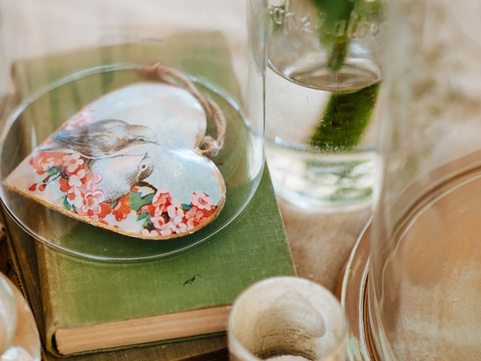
the wooden heart ornament broader than 6 in
Answer in JSON. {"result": false}
Which is further into the scene, the knotted string or the worn book cover at x=161, y=284? Answer in JSON. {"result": "knotted string"}
depth of the wooden heart ornament
Use inches. Answer in JSON. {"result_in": 21.7}
